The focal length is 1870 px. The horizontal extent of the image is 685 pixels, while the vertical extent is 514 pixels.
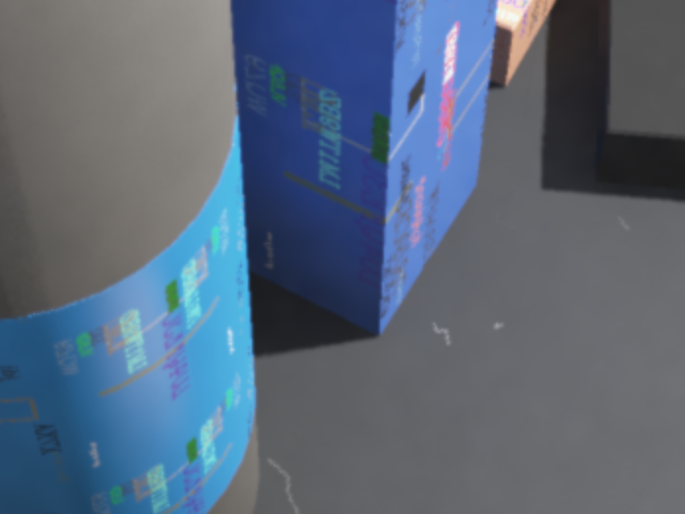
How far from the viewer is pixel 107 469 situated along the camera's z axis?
0.377m

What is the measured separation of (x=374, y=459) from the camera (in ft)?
1.566

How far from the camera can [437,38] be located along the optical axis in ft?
1.367

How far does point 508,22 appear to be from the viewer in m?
0.517

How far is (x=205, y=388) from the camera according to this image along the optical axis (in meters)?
0.382

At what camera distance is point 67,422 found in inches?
14.00

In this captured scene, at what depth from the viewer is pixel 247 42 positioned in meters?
0.417

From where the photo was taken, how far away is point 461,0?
1.380 feet
